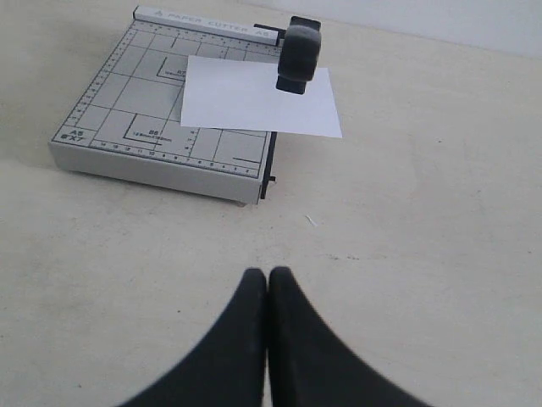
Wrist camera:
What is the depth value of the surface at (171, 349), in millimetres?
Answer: about 284 millimetres
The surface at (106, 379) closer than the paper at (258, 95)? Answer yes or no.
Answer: yes
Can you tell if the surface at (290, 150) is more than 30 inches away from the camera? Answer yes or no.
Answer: no
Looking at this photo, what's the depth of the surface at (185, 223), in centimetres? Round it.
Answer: about 35 centimetres
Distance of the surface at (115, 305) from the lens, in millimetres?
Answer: about 299 millimetres
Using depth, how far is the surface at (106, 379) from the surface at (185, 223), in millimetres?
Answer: about 128 millimetres
